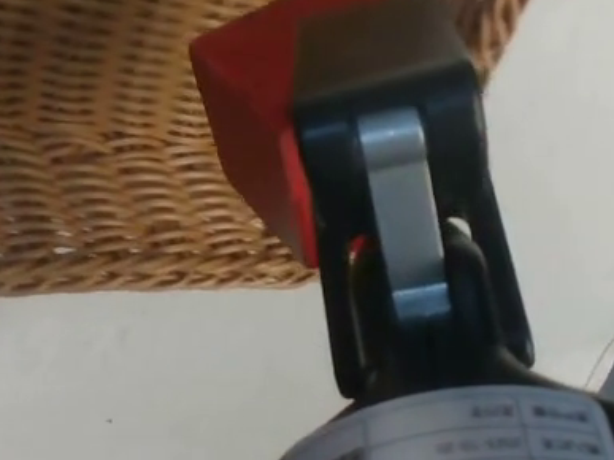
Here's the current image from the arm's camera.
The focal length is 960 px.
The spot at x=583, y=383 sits 71cm from the camera.
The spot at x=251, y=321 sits 47cm from the camera.
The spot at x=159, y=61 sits 33cm from the camera.
